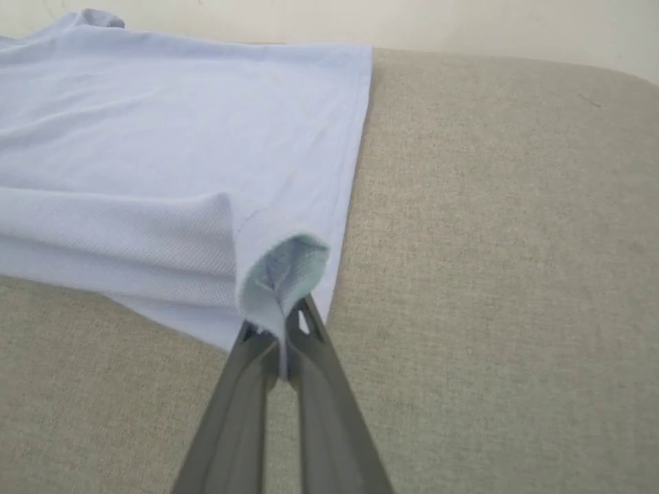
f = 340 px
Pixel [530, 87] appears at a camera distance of 13.2 in.
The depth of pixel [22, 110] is 10.0 in.
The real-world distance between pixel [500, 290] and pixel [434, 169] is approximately 3.8 in.
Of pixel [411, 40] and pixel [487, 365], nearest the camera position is pixel [487, 365].
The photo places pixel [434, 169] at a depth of 10.1 in.
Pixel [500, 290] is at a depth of 8.3 in.
